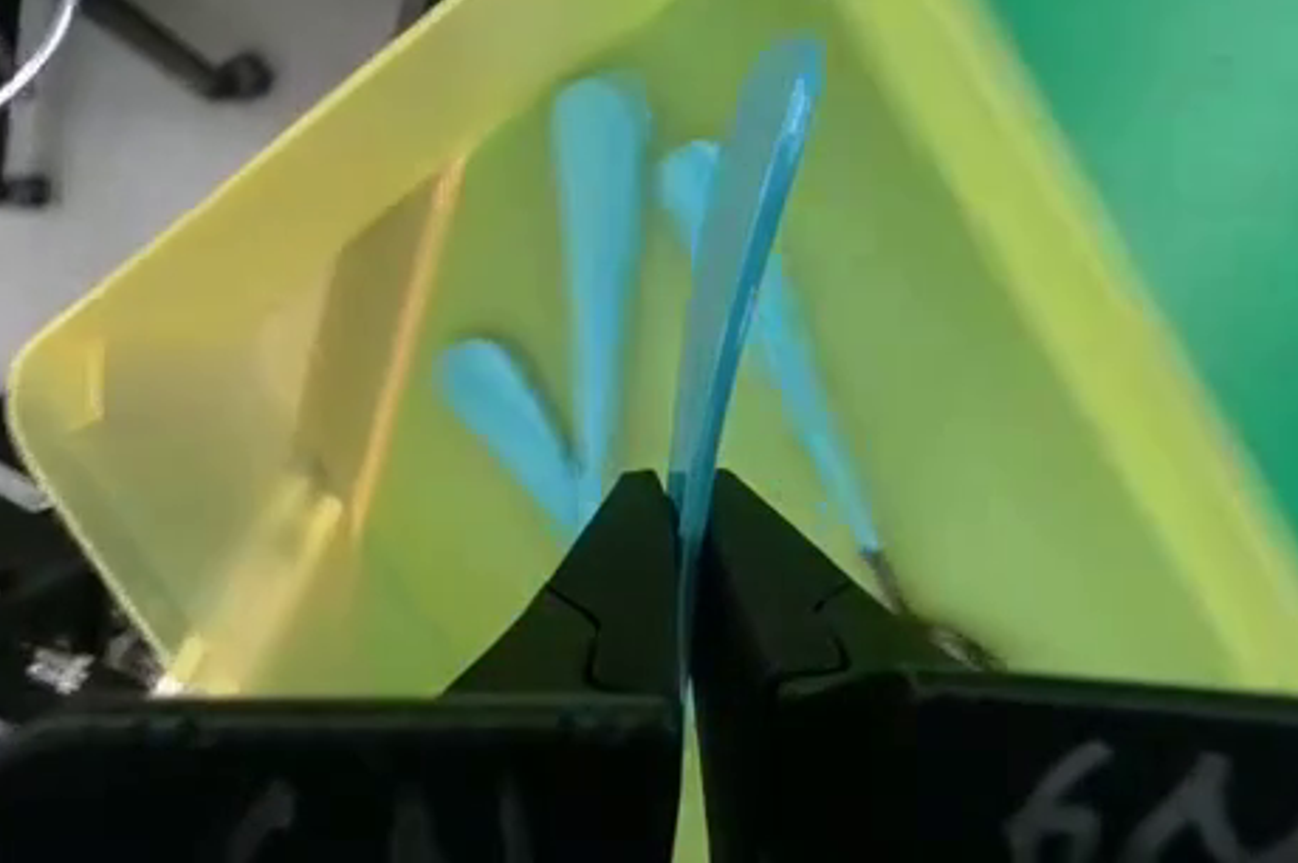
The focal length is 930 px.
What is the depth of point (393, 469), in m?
0.243
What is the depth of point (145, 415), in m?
0.218
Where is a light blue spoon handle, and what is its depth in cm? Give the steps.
Pixel: (483, 384)
Endpoints: (450, 347), (575, 486)
Size in pixels = √((575 - 450)² + (486 - 347)²) = 187 px
Actual size ≈ 4.6 cm
Distance = focal length × actual size / size in pixels = 930 × 4.6 / 187 = 22.9 cm
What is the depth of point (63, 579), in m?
0.314
